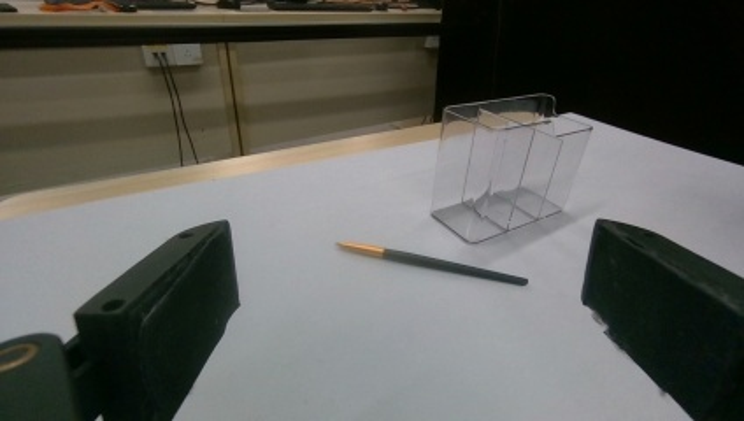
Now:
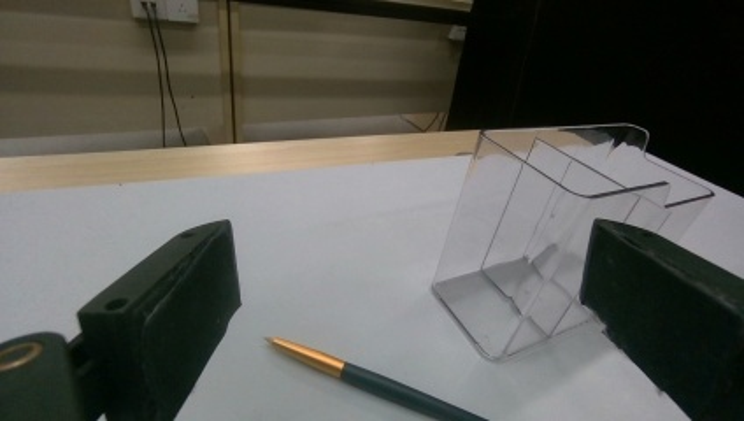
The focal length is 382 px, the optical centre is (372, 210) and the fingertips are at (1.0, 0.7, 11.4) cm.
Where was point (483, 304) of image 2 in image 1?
[465, 218]
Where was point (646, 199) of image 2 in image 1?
[540, 131]
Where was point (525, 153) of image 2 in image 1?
[475, 118]
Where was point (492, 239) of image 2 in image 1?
[464, 184]
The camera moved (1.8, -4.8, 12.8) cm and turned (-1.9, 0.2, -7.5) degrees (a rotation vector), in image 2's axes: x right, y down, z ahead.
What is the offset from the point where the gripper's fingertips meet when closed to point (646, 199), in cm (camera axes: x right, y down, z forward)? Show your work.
Match in image 1: (540, 131)
Lens distortion: small
Without the rotation = (540, 131) rotated by (1.9, -0.2, 7.5) degrees = (549, 141)
Shift in x = 549 - 646 = -97 px
Pixels from centre = 549 - 372 = 177 px
Depth = (focal length * move right - pixels from centre * move ahead) / shift = (382 * 1.8 - 177 * 12.8) / (-97) = (687.6 - 2265.6) / (-97) = -1578 / (-97) = 16.3 cm
Right of the camera = (x - centre x) * depth / focal length = (646 - 372) * 16.3 / 382 = 11.7 cm
Down from the camera = (y - centre y) * depth / focal length = (199 - 210) * 16.3 / 382 = -0.5 cm
From the fingertips = (right, down, depth) - fingertips = (11.7, -0.5, 16.3) - (1.0, 0.7, 11.4) = (10.7, -1.2, 4.9) cm
Between the fingers? no
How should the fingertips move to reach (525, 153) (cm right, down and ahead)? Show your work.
Match in image 1: (475, 118)
Lens distortion: small
Without the rotation = (475, 118) rotated by (1.9, -0.2, 7.5) degrees = (486, 119)
Shift in x = 486 - 525 = -39 px
Pixels from centre = 486 - 372 = 114 px
Depth = (focal length * move right - pixels from centre * move ahead) / shift = (382 * 1.8 - 114 * 12.8) / (-39) = (687.6 - 1459.2) / (-39) = -771.6 / (-39) = 19.8 cm
Right of the camera = (x - centre x) * depth / focal length = (525 - 372) * 19.8 / 382 = 7.9 cm
Down from the camera = (y - centre y) * depth / focal length = (153 - 210) * 19.8 / 382 = -3.0 cm
From the fingertips = (right, down, depth) - fingertips = (7.9, -3.0, 19.8) - (1.0, 0.7, 11.4) = (6.9, -3.7, 8.4) cm
Between the fingers? no
